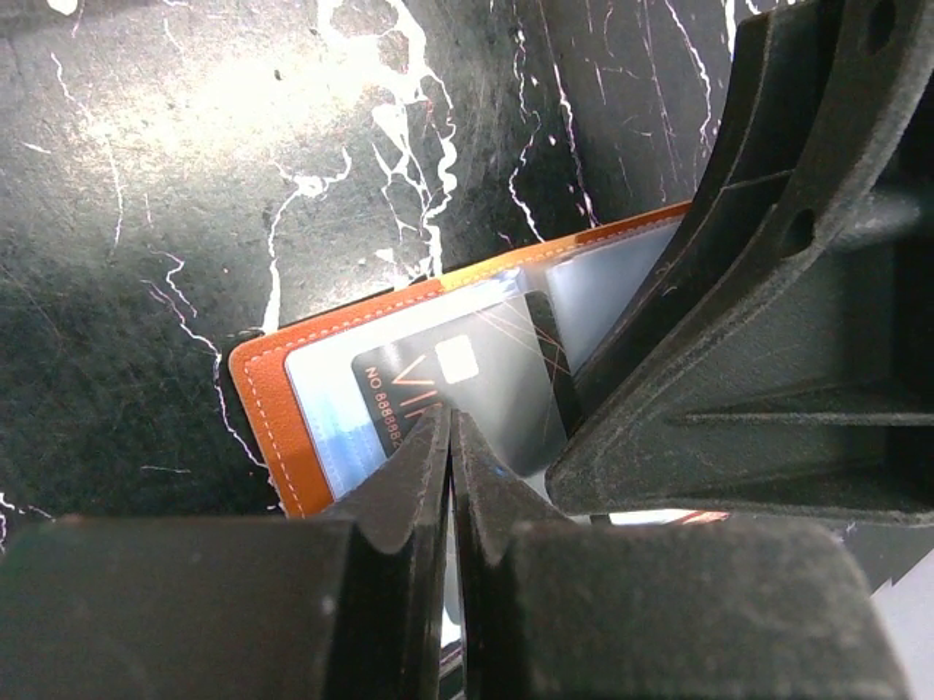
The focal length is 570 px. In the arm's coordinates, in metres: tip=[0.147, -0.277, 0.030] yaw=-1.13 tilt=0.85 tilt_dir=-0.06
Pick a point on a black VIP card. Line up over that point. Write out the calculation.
Black VIP card: pixel (493, 363)
Spot straight below the gripper: (423, 410)
Offset right in the picture ≈ 0.013 m
Offset up in the picture ≈ 0.015 m
Picture right, in the arm's axes = (cos(yaw), sin(yaw)) = (cos(-1.13), sin(-1.13)) = (0.427, -0.904)
Picture up, in the arm's axes = (-sin(yaw), cos(yaw)) = (0.904, 0.427)
Move = offset right × picture right + offset up × picture up = 0.013 × (0.427, -0.904) + 0.015 × (0.904, 0.427) = (0.019, -0.005) m
Goal = tip + move = (0.147, -0.277) + (0.019, -0.005) = (0.166, -0.282) m
Distance to move = √(0.019² + (-0.005)²) = 0.01965 m
Lined up before moving (within 0.02 m)? 0.01965 < 0.02, so yes
